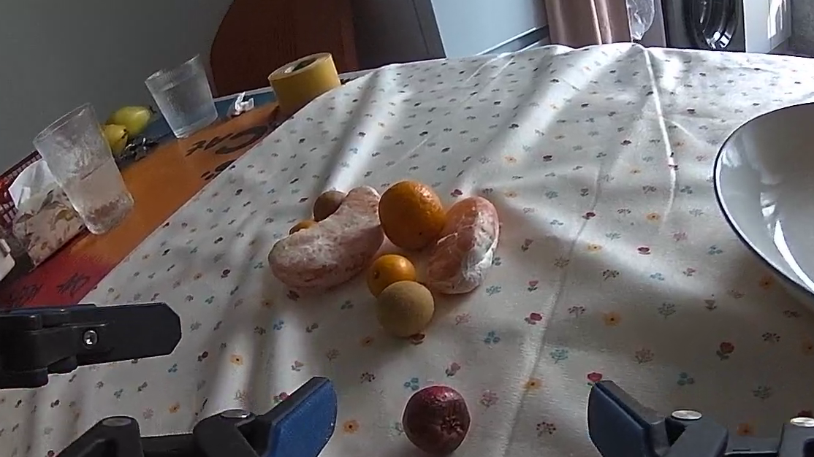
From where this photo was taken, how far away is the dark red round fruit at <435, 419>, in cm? 19.7 cm
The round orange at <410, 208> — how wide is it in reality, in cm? 3.6 cm
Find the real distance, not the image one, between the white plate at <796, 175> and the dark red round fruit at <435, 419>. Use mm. 237 mm
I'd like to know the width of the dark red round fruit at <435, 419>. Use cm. 2.5 cm
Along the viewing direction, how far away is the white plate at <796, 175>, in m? 0.266 m
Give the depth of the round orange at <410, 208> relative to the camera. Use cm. 29.8 cm
